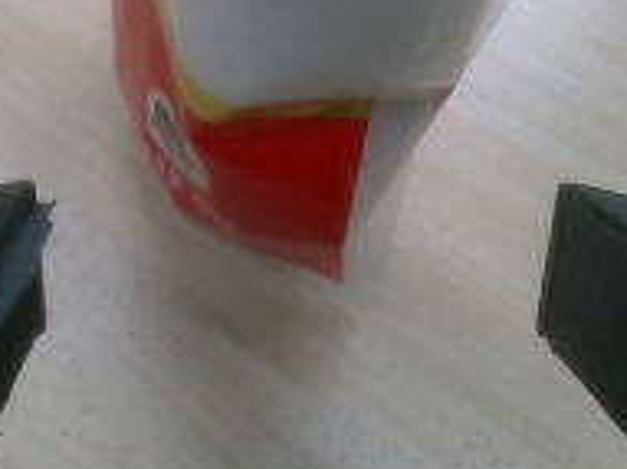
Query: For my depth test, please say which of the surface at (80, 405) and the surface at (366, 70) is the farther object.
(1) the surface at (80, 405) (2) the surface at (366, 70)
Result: 1
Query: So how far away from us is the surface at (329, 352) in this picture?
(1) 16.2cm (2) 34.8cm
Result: 1
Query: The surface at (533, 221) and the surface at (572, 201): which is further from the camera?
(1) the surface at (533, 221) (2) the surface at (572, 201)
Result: 1
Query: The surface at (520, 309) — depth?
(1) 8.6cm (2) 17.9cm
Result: 2
